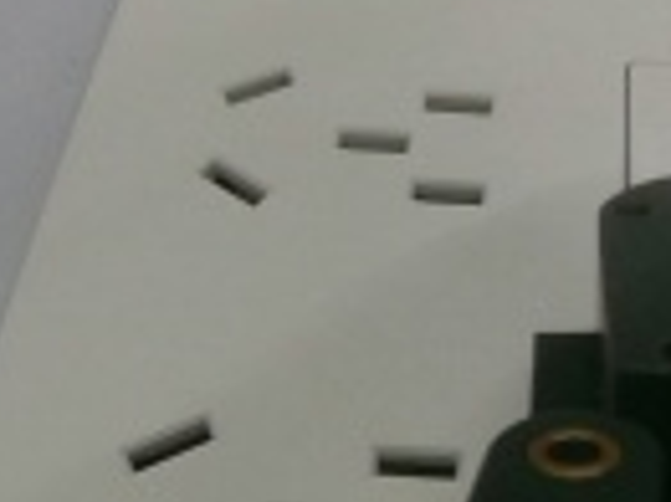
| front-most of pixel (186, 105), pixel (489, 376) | Pixel (489, 376) |
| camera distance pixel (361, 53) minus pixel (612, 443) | 6 centimeters |
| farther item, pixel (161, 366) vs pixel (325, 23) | Pixel (325, 23) |
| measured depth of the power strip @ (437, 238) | 12 centimeters |
